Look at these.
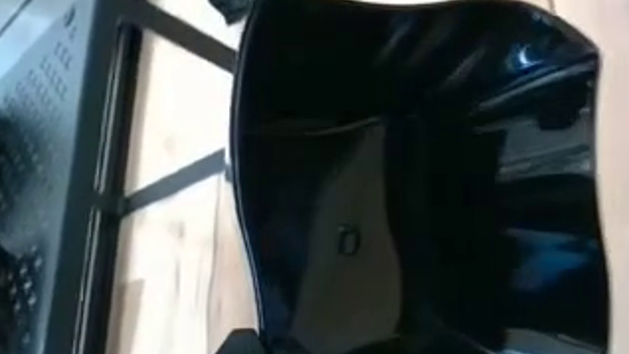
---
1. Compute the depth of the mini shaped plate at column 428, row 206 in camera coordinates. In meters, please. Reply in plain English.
The camera is 0.151 m from the mini shaped plate at column 428, row 206.
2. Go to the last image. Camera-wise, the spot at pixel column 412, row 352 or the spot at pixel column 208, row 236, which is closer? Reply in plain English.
The spot at pixel column 412, row 352 is closest.
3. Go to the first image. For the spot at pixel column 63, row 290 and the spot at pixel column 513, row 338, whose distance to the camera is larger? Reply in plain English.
The spot at pixel column 63, row 290.
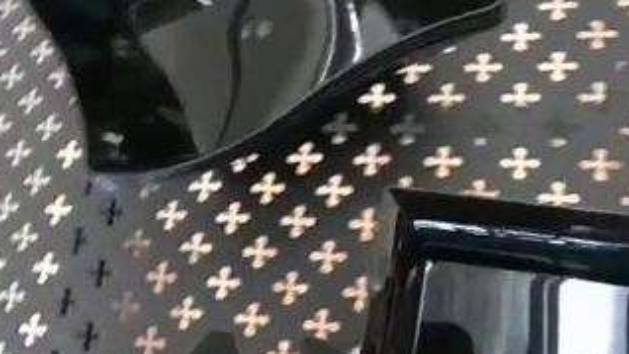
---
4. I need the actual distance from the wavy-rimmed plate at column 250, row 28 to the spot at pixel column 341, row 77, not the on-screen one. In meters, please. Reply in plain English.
approx 0.054 m
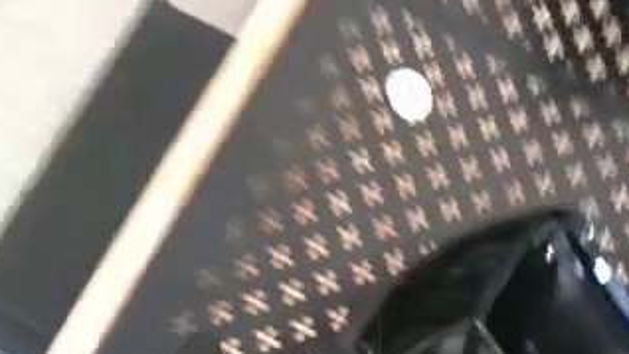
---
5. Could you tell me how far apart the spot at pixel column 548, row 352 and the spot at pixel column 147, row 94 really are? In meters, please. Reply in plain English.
It's about 0.554 m.
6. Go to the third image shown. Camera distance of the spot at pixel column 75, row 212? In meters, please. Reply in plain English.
It's about 0.605 m away.
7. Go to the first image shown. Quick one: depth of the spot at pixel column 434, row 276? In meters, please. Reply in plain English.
0.150 m.
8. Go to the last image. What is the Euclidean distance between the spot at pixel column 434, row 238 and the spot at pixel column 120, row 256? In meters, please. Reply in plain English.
About 0.097 m.
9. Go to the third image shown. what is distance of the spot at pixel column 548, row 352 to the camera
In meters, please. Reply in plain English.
It's roughly 0.170 m from the lens.
